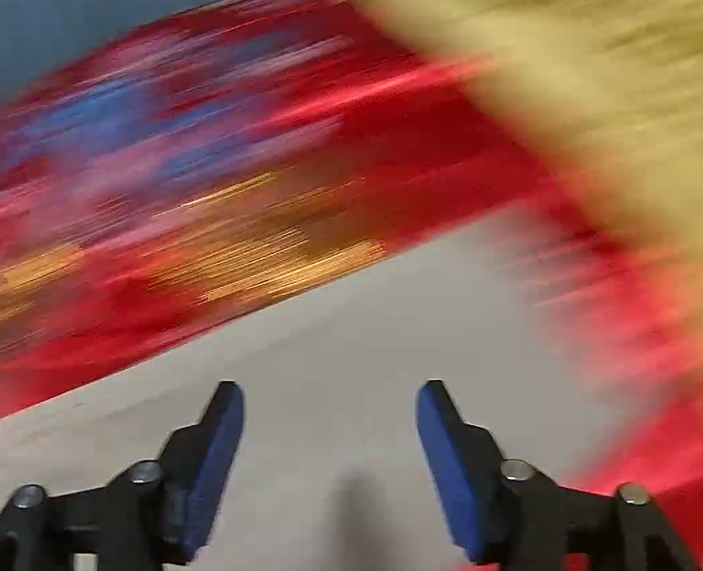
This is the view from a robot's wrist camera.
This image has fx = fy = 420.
The actual distance between the spot at (x=464, y=4) and the spot at (x=213, y=296) is close to 27.6 inches.
Between the spot at (x=213, y=296) and the spot at (x=499, y=101), the one closer to the camera is the spot at (x=213, y=296).
The spot at (x=414, y=368) sits 10.5 inches from the camera.
